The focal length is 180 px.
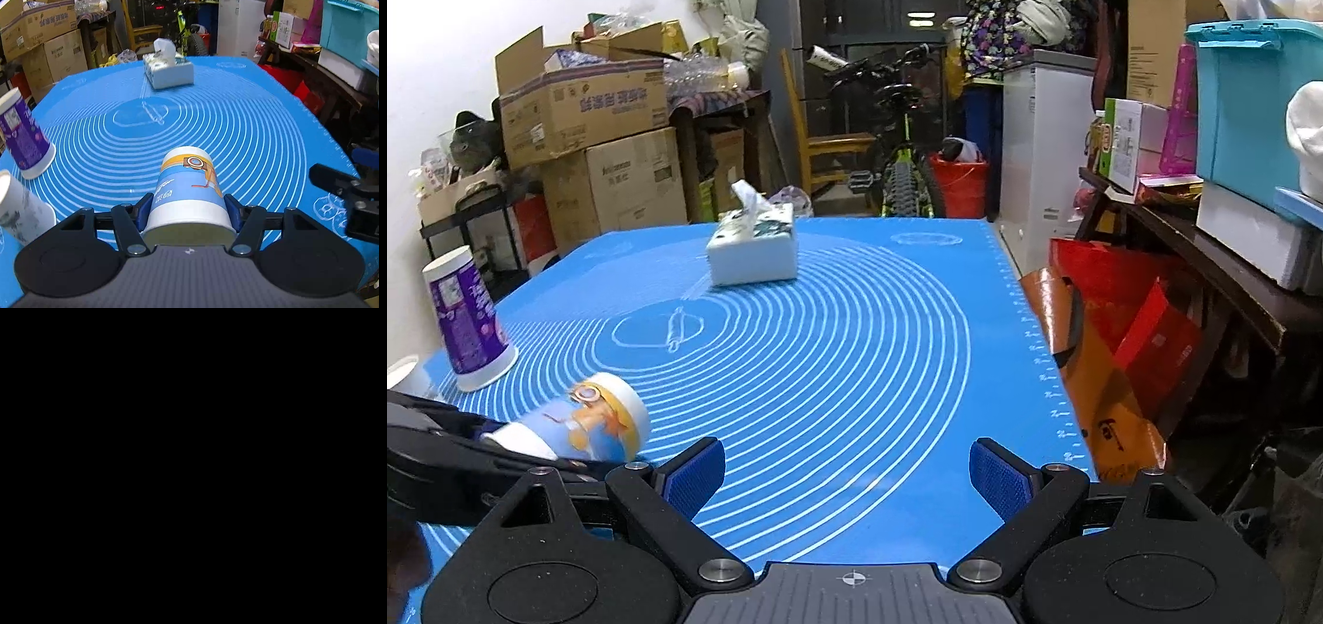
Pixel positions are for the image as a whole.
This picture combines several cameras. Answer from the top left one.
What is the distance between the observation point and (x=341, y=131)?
0.57 m

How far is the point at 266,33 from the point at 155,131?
1174mm

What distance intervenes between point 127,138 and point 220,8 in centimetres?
183.7

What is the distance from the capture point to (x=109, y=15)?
45.03 inches

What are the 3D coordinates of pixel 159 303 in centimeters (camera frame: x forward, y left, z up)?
(3.5, 0.8, -4.0)

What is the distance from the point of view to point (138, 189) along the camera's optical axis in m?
0.19

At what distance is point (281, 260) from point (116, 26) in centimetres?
219.7

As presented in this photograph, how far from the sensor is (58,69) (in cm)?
71.7

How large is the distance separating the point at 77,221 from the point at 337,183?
0.16m

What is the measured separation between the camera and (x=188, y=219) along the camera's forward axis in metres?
0.09

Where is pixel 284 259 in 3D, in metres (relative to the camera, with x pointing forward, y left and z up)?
(0.048, -0.033, -0.037)

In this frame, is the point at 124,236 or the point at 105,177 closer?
the point at 124,236

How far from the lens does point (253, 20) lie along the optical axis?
1.03 m

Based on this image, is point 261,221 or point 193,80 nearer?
point 261,221

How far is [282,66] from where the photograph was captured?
3.347 feet

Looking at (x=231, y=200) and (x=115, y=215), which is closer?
(x=115, y=215)

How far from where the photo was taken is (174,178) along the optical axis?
12.6cm
